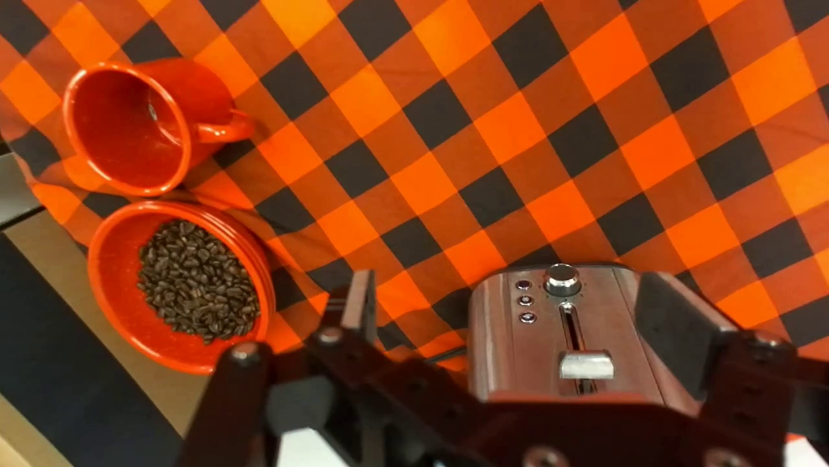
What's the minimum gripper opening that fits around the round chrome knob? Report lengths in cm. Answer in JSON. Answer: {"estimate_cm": 2.5}
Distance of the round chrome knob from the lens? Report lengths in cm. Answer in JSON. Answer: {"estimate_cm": 35.7}
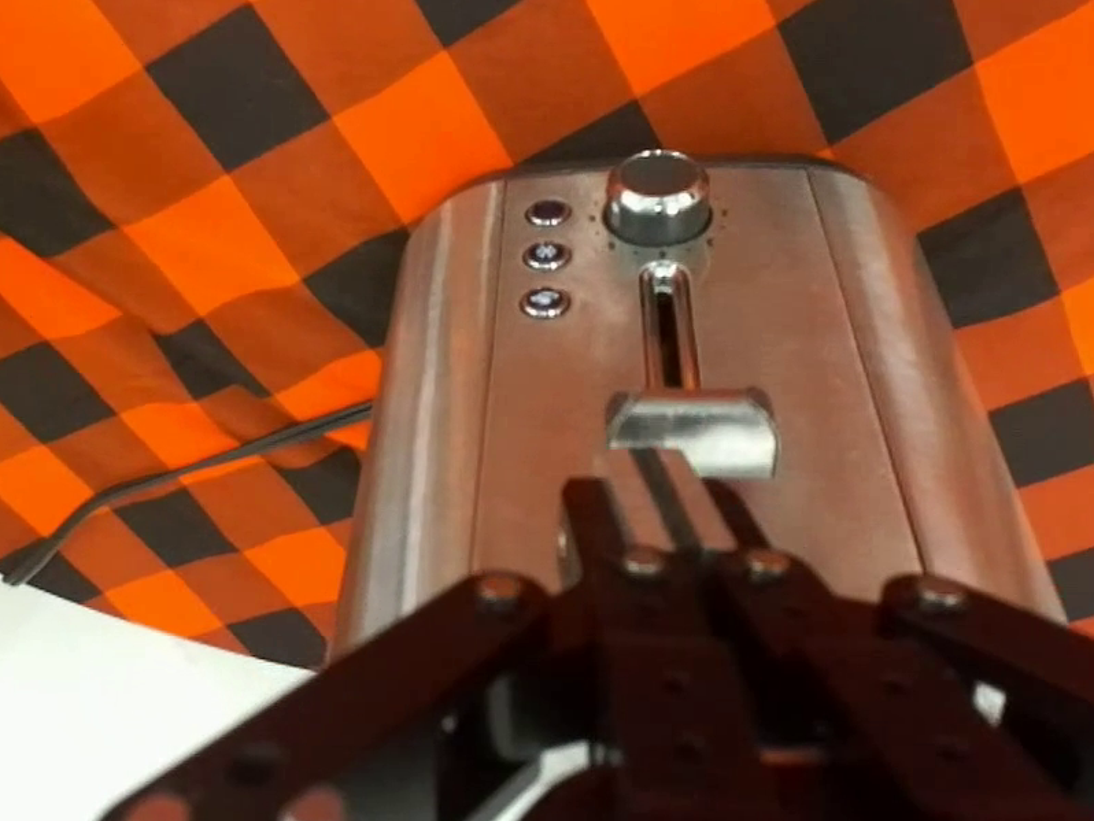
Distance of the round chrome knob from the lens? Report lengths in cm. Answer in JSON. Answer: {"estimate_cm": 25.2}
